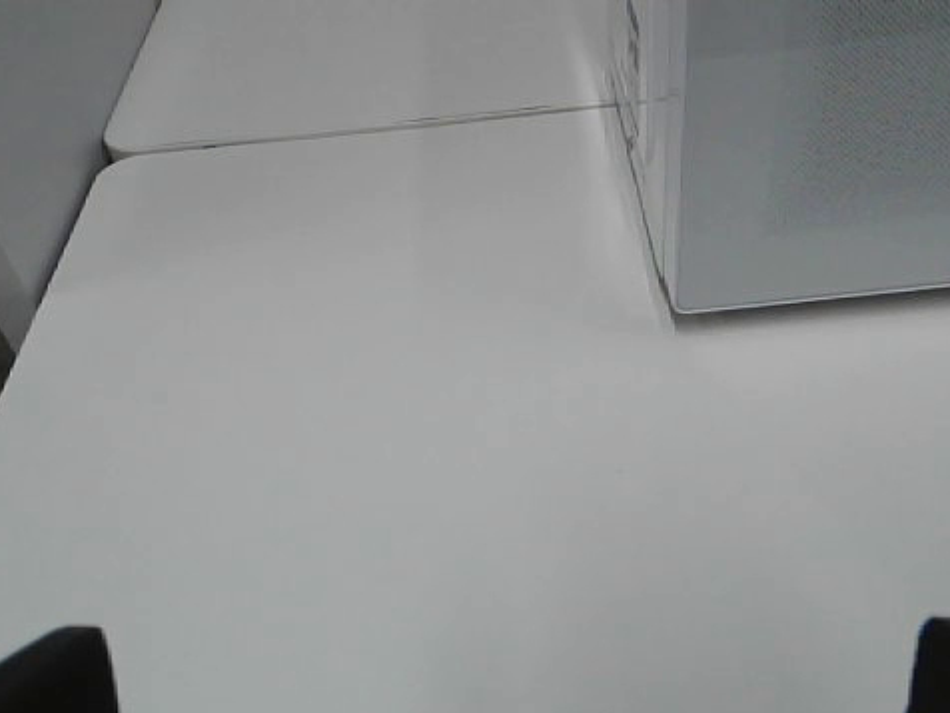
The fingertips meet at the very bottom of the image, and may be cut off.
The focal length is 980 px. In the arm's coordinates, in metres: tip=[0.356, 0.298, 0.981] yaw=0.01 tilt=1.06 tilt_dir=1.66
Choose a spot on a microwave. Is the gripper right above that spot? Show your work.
Microwave: at (827, 148)
Spot straight below the gripper: below the picture
Error right in the picture ≈ 0.127 m
Error up in the picture ≈ 0.342 m
Picture right, in the arm's axes = (cos(yaw), sin(yaw)) = (cos(0.01), sin(0.01)) = (1.000, 0.010)
Picture up, in the arm's axes = (-sin(yaw), cos(yaw)) = (-0.010, 1.000)
Move = error right · picture right + error up · picture up = 0.127 · (1.000, 0.010) + 0.342 · (-0.010, 1.000) = (0.124, 0.343) m
Target = tip + move = (0.356, 0.298) + (0.124, 0.343) = (0.480, 0.641) m
Length of the move = √(0.124² + 0.343²) = 0.365 m
Lined up (within 0.02 m)? 0.365 ≥ 0.02, so no
